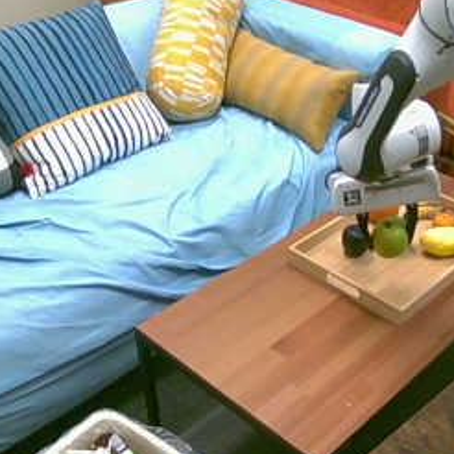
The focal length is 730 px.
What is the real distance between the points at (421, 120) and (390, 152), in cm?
8.3
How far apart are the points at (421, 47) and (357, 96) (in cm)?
24.1
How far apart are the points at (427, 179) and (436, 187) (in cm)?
2.3
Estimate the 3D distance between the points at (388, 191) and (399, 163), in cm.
18.0
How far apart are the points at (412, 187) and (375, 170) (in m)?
0.216
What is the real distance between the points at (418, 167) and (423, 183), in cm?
4.8
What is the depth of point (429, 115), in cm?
116.8
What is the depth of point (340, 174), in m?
1.324
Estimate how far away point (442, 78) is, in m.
1.007
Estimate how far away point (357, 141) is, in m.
1.131
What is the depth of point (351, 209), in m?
1.347
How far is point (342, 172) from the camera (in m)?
1.320
